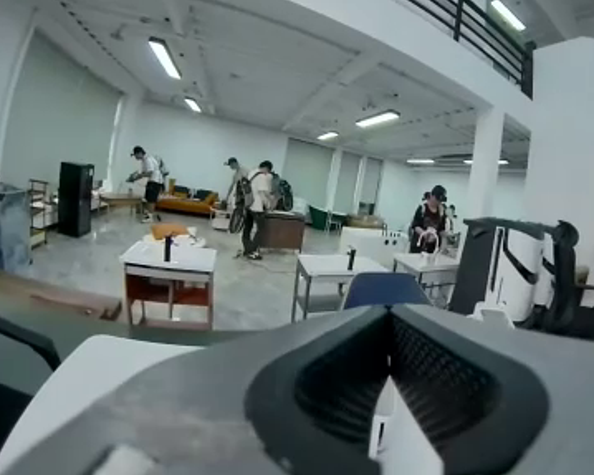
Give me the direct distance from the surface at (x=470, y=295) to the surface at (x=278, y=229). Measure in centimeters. 324.4
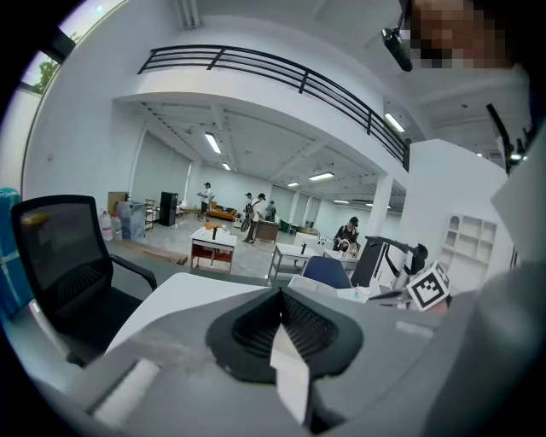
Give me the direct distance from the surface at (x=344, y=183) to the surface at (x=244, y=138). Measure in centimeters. 329.8
